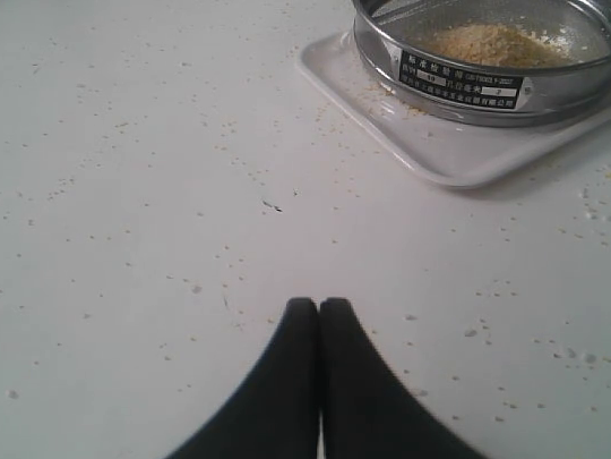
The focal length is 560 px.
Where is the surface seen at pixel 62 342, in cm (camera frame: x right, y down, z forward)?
(-11.0, 5.1, 26.1)

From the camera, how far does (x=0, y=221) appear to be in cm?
31.7

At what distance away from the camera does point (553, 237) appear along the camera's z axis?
296 millimetres

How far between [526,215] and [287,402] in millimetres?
262

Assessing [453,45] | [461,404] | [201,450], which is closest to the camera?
[201,450]

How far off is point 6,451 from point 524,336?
0.722 ft

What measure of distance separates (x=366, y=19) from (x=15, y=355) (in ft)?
0.90

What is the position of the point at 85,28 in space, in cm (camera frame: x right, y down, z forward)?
(-18.7, -17.0, 46.7)

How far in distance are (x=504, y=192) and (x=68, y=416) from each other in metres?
0.25

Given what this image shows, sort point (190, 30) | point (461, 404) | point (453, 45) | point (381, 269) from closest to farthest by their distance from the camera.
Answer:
point (461, 404) → point (381, 269) → point (453, 45) → point (190, 30)

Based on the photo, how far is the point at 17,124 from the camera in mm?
380

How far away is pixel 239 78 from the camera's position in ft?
1.35

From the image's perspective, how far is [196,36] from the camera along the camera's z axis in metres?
0.45

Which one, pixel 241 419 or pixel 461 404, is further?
pixel 461 404

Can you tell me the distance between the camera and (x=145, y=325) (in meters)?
0.27

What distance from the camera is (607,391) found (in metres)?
0.24

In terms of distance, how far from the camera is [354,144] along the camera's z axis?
355 millimetres

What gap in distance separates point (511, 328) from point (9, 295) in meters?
0.24

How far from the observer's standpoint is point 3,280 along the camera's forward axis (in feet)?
0.94

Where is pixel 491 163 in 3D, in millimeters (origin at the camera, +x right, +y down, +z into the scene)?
(112, -39, 332)

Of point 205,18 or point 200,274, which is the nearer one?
point 200,274

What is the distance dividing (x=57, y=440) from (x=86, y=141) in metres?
0.20

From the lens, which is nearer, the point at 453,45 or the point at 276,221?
the point at 276,221
